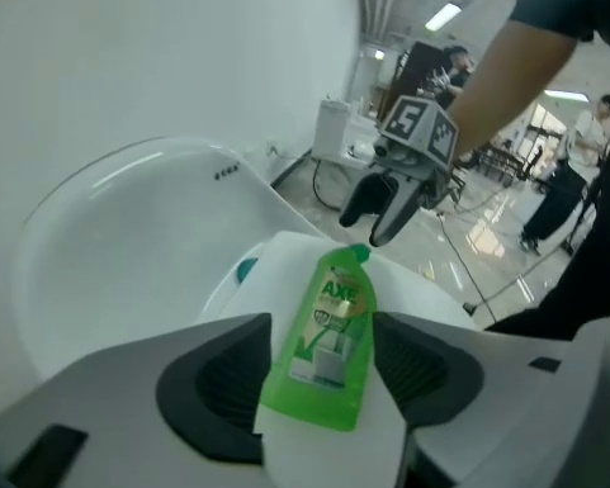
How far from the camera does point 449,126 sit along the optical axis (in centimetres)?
17.5

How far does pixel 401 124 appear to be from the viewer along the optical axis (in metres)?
0.199

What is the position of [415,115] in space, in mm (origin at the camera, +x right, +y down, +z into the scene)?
(134, -155, 179)

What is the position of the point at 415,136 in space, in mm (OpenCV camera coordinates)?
(129, -126, 181)

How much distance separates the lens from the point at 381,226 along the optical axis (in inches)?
8.88

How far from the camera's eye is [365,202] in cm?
30.1

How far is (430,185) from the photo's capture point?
202mm

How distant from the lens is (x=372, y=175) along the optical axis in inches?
10.77

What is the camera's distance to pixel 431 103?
0.159 metres

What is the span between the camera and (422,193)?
0.208m

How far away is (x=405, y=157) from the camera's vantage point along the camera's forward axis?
0.216 metres
